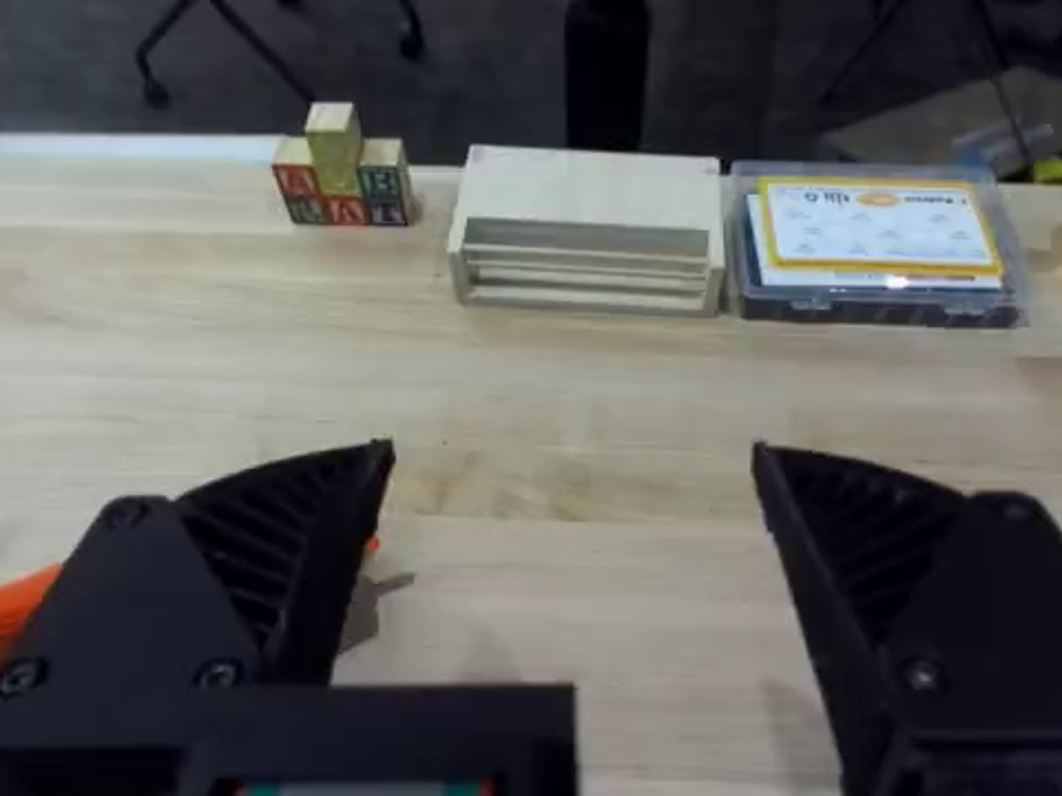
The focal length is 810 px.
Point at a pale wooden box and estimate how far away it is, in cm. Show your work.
Location: (587, 228)
Opposite edges: (453, 223), (723, 237)
Size in the image = √((723 - 453)² + (237 - 223)²) = 270 px
True size ≈ 18.3 cm
Depth = focal length × true size / size in the image = 810 × 18.3 / 270 = 54.9 cm
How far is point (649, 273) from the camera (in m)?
0.565
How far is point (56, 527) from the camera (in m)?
0.477
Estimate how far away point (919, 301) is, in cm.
55.1
